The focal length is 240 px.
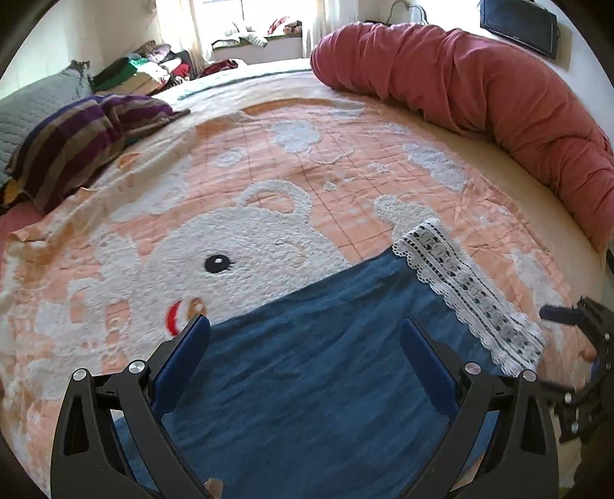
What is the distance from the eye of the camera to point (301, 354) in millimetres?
174

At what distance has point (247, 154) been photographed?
0.392m

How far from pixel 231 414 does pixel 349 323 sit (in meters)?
0.123

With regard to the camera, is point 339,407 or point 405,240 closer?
point 339,407

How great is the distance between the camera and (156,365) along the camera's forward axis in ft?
0.221

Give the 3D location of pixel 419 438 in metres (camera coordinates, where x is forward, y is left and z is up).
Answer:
(0.119, -0.086, -0.140)

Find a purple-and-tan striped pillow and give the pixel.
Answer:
(73, 142)

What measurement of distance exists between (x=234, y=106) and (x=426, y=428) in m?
0.800

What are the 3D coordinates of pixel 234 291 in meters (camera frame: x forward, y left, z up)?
(0.226, 0.070, -0.039)

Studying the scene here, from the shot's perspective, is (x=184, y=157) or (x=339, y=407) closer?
(x=339, y=407)

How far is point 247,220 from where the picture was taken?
288mm

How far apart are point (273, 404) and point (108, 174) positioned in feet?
1.841

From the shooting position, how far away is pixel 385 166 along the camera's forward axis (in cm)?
34.7

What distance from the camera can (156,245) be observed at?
27.2cm

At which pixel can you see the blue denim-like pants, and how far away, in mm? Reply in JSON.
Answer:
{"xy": [325, 369], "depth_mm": 165}

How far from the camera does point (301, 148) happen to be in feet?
1.284

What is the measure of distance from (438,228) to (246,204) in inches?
9.40

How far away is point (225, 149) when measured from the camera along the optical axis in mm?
407

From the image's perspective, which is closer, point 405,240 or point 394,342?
point 394,342

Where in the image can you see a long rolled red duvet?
[480,96]
